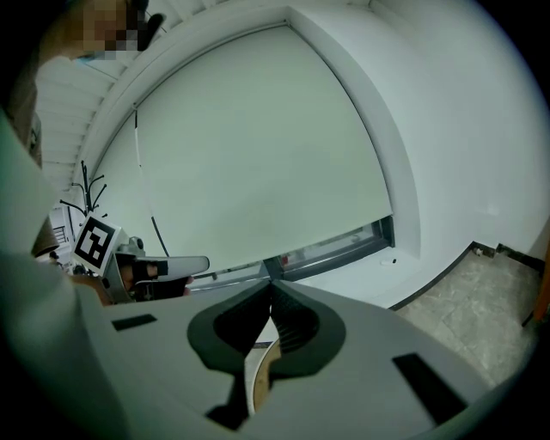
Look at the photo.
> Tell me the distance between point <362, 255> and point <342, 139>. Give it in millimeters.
Somewhere around 805 millimetres.
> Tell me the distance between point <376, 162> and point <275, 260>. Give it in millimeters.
Somewhere around 911 millimetres.
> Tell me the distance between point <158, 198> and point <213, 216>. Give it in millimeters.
Somewhere around 536 millimetres.
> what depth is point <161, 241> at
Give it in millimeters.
The camera is 874 millimetres from point <161, 241>.
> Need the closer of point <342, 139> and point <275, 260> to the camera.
I'd say point <342, 139>.
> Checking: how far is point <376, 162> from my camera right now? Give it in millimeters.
I'd say 637 millimetres.
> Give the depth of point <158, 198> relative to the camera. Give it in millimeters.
811 millimetres or so.
